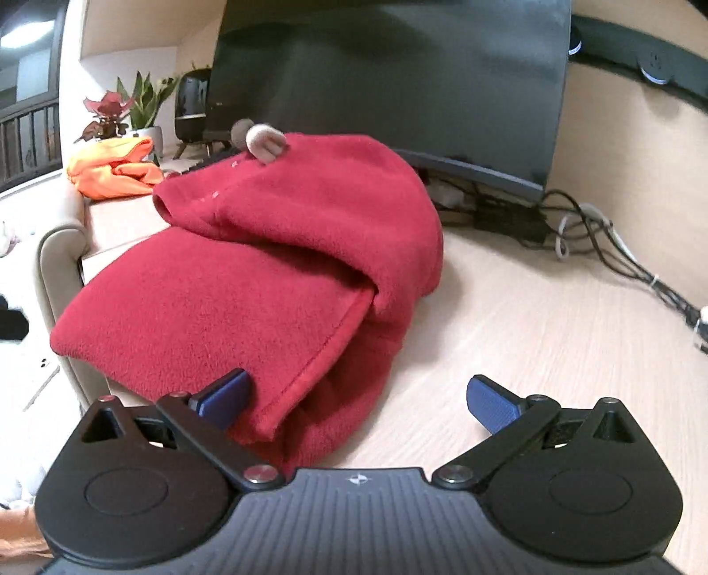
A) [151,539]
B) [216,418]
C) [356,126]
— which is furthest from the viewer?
[356,126]

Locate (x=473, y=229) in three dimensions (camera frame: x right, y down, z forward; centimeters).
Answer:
(17.9, -10.5, 48.3)

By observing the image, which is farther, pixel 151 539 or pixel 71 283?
pixel 71 283

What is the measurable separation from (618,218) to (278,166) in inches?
18.77

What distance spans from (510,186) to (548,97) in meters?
0.109

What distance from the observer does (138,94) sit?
81.3cm

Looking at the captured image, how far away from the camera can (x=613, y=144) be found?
338 mm

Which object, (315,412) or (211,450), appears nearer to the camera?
(211,450)

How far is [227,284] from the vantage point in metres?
0.181

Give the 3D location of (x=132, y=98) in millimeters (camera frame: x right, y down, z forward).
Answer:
(-706, -624, 720)

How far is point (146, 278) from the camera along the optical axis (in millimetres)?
173

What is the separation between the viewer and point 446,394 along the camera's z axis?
0.727ft

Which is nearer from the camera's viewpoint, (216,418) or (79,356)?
(216,418)

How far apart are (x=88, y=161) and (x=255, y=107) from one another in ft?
1.111

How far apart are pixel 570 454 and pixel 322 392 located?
5.36 inches

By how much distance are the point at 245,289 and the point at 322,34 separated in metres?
0.434

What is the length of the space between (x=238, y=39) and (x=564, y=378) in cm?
76.5

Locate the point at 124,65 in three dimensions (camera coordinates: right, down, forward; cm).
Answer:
(-109.9, -109.6, 97.3)

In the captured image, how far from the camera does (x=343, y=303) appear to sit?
0.620ft

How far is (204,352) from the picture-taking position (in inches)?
5.93

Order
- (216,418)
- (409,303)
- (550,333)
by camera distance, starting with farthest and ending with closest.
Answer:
(550,333) → (409,303) → (216,418)

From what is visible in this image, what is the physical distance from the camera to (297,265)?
0.203 meters

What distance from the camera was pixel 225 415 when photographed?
0.105 metres
